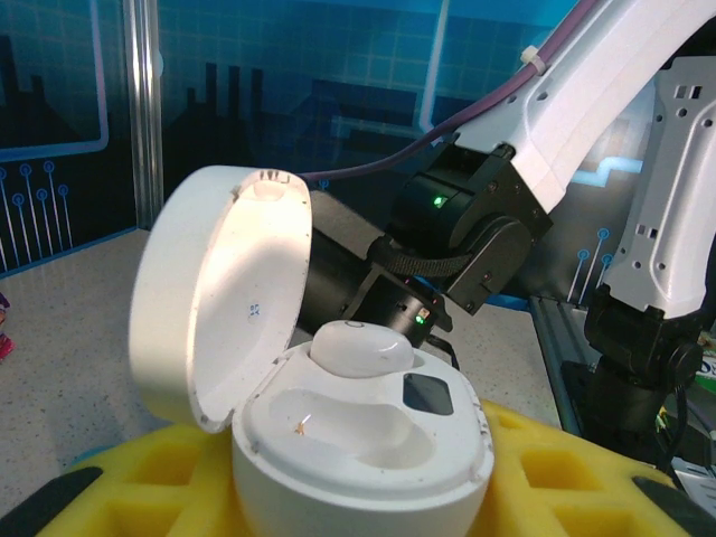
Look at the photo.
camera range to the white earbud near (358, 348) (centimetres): 7.6
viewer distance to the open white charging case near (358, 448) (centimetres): 5.9
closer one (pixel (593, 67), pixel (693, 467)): pixel (593, 67)
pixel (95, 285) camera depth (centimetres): 58.2
